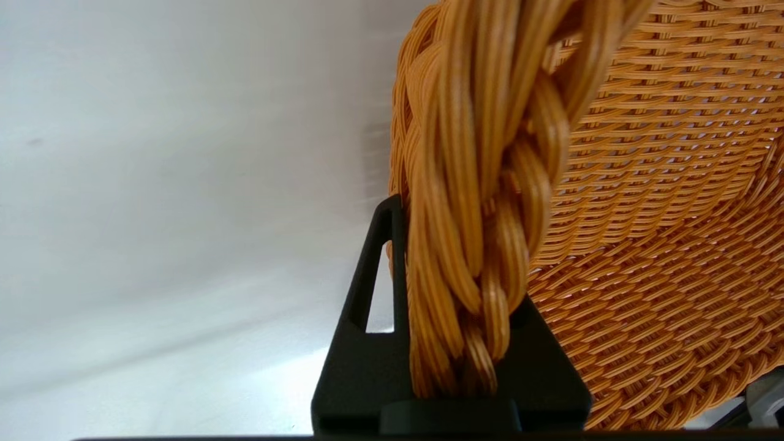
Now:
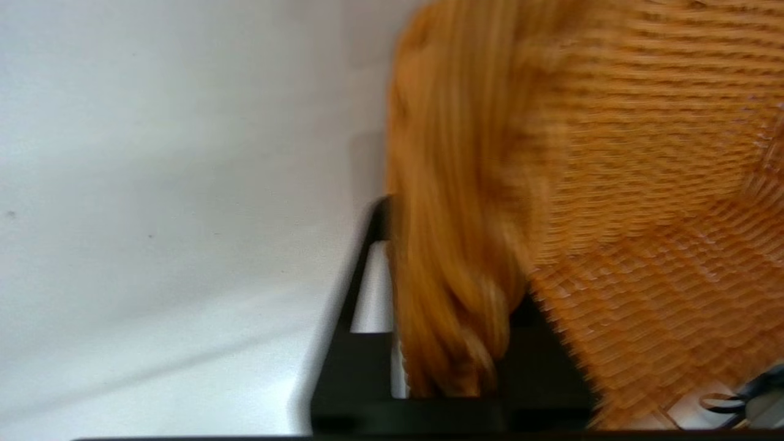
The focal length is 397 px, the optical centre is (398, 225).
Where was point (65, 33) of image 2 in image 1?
out of view
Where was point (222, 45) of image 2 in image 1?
out of view
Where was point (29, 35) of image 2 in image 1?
out of view
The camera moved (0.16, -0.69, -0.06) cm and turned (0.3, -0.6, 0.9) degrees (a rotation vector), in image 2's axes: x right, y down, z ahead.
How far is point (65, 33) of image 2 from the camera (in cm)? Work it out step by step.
Same point in image 1: out of view, so can't triangulate
Depth ≈ 9.5 cm
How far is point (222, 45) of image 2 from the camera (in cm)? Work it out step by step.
Same point in image 1: out of view, so can't triangulate
Depth ≈ 11.0 cm
